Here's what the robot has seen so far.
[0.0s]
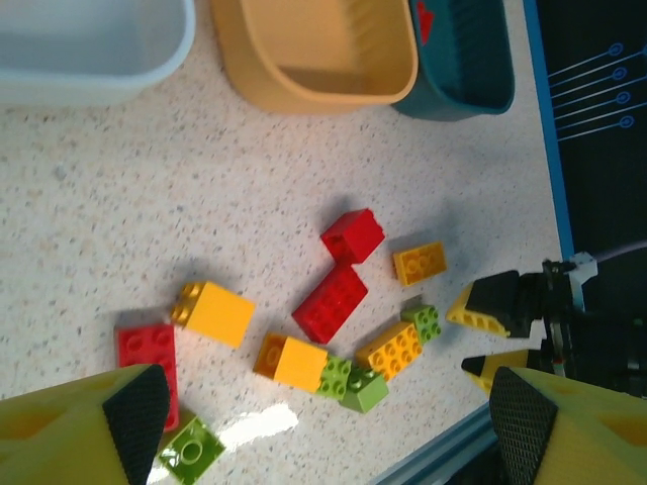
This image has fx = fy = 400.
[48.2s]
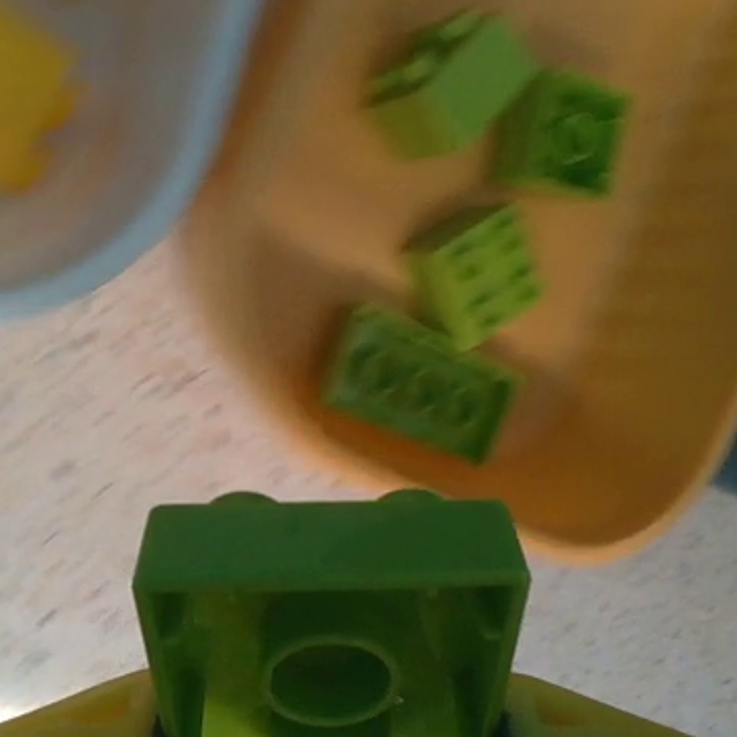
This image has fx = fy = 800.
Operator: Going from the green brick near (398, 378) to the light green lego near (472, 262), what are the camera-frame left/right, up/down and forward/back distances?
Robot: right 20 millimeters, up 32 millimeters, back 10 millimeters
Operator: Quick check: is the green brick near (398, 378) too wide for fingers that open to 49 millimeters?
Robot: no
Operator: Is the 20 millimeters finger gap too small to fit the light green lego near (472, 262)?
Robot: yes
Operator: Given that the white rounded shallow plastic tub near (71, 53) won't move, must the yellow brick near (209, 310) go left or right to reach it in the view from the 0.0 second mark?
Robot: left
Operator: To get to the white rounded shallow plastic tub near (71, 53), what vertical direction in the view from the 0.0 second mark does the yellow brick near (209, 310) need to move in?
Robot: up
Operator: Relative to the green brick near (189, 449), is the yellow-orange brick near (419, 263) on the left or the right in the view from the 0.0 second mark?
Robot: right
